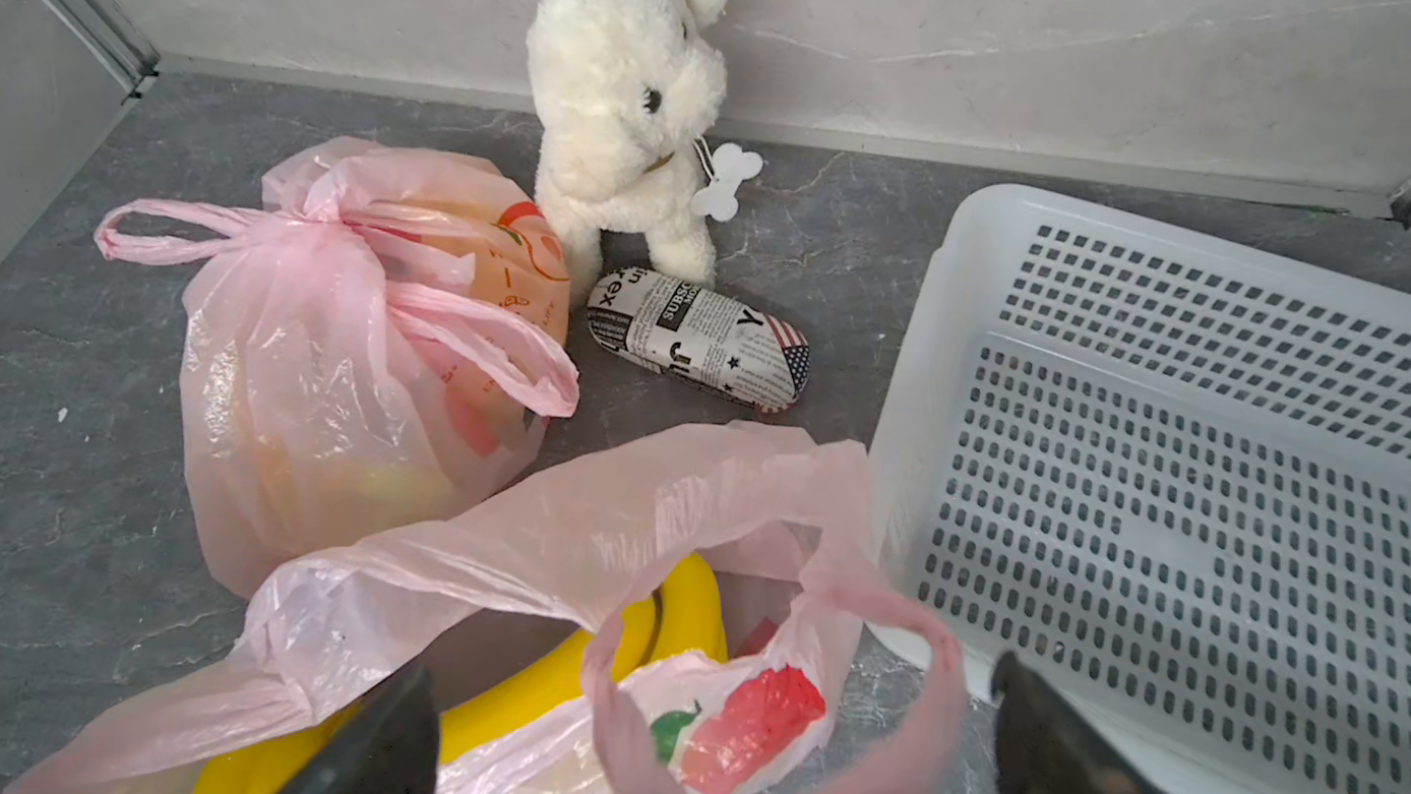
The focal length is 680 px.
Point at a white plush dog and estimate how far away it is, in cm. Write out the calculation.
Position in the image: (630, 83)
Edges: (543, 123), (712, 123)
Size in the image = 712 - 543 = 169 px
True size ≈ 9.2 cm
Distance from the camera = focal length · true size / size in the image = 680 · 9.2 / 169 = 37.0 cm
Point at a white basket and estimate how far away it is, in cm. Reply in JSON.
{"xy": [1348, 537], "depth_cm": 40.4}
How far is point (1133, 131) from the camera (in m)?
0.531
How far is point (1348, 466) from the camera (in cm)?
41.6
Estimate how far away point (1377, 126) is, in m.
0.487
